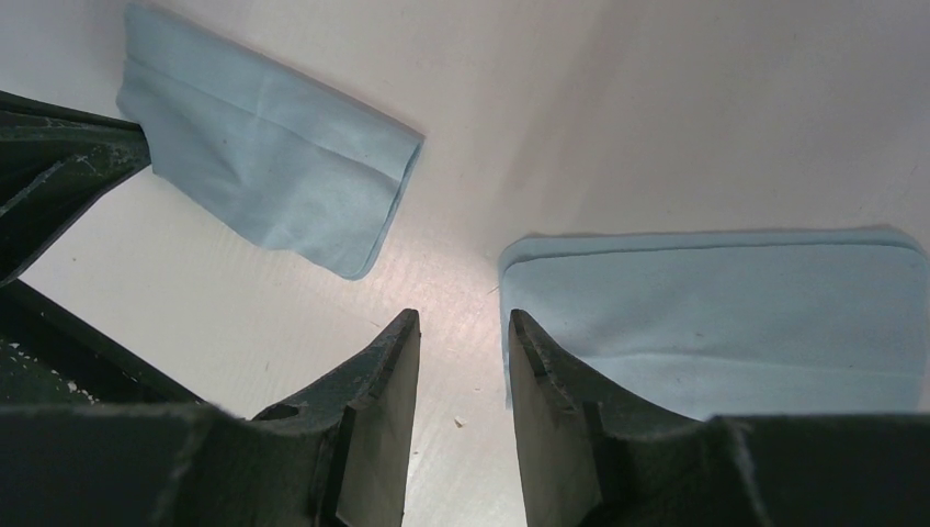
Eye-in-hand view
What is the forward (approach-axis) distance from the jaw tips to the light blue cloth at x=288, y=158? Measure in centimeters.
7.4 centimeters

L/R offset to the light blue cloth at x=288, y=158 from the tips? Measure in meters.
Left by 0.071 meters

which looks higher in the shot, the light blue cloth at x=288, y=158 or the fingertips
The light blue cloth at x=288, y=158

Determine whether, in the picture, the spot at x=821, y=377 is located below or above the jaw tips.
Below

